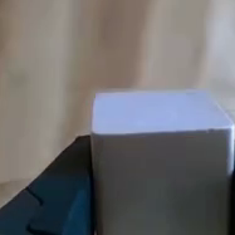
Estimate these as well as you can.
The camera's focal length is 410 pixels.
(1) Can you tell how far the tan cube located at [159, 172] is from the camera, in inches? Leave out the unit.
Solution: 3.3
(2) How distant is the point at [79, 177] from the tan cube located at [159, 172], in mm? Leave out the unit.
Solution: 16
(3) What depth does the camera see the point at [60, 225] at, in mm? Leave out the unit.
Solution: 65
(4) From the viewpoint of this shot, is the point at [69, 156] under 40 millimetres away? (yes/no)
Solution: no
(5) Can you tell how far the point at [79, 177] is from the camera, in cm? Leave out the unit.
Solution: 8.2
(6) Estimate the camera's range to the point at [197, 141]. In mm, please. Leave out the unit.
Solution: 83
